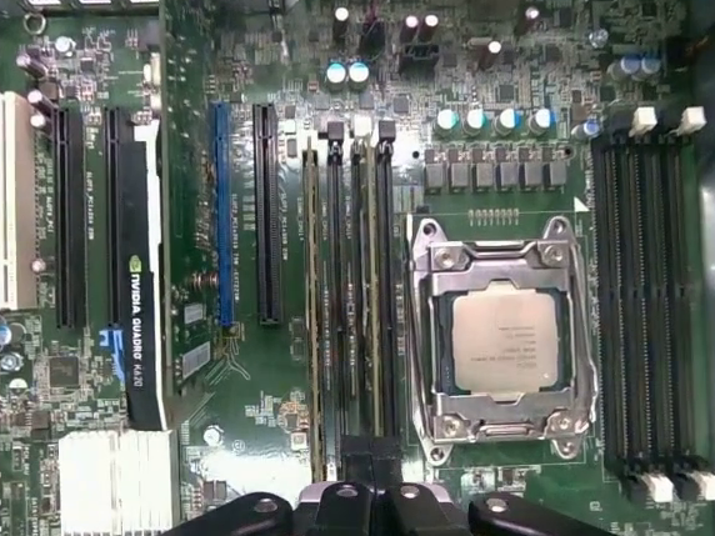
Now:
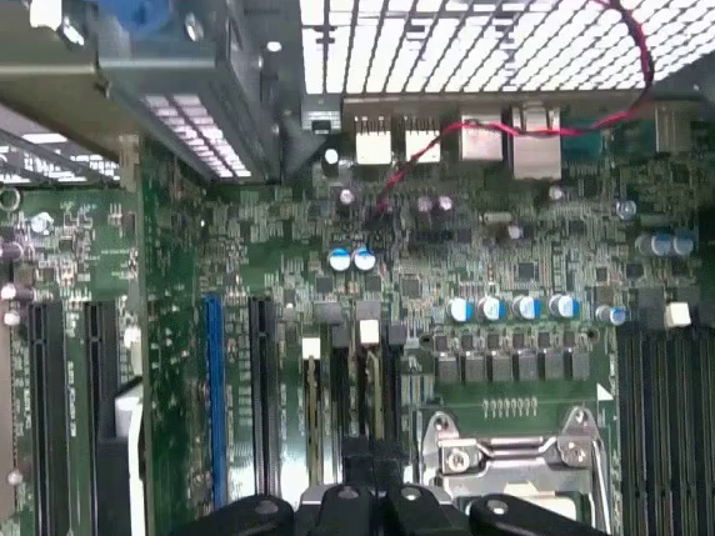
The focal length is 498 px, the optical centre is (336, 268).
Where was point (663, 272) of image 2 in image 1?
[633, 96]
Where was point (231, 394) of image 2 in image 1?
[236, 201]
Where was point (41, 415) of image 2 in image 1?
[63, 213]
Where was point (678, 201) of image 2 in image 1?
[646, 32]
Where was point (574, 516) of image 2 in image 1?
[553, 308]
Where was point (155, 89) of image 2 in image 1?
out of view
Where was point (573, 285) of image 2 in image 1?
[550, 106]
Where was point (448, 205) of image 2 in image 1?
[434, 23]
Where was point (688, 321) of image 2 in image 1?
[654, 123]
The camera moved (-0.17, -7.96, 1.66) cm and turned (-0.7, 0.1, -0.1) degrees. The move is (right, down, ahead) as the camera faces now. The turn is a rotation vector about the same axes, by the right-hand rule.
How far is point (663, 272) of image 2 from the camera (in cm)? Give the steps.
Same point in image 1: (633, 96)
Lens distortion: small
Without the rotation = (633, 96) rotated by (0.7, -0.1, 0.1) degrees = (633, 90)
Disparity in y = 90 - 272 = -182 px
Pixels from centre = 90 - 268 = -178 px
Depth = (focal length * move down - pixels from centre * move ahead) / disparity = (498 * (-7.96) - (-178) * 1.66) / (-182) = (-3964.08 - (-295.48)) / (-182) = -3668.6 / (-182) = 20.2 cm
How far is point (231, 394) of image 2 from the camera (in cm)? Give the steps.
Same point in image 1: (236, 201)
Lens distortion: small
Without the rotation = (236, 201) rotated by (0.7, -0.1, 0.1) degrees = (235, 195)
Disparity in y = 195 - 394 = -199 px
Pixels from centre = 195 - 268 = -73 px
Depth = (focal length * move down - pixels from centre * move ahead) / disparity = (498 * (-7.96) - (-73) * 1.66) / (-199) = (-3964.08 - (-121.18)) / (-199) = -3842.9 / (-199) = 19.3 cm
